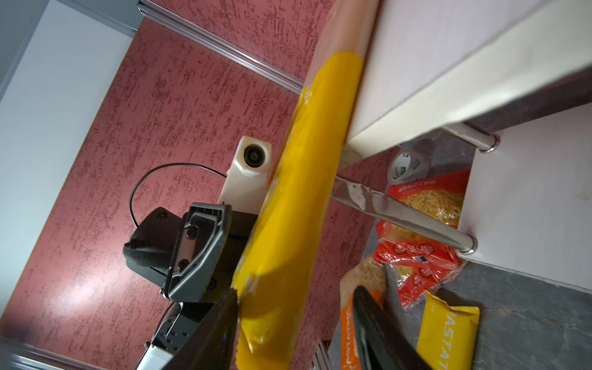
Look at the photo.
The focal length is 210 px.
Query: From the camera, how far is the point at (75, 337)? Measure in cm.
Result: 62
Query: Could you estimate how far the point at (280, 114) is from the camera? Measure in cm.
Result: 72
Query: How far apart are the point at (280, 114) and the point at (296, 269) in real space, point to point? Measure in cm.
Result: 68
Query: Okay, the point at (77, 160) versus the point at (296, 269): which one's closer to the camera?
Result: point at (296, 269)
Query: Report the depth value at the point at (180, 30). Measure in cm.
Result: 67
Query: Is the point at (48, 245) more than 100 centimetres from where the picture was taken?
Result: no
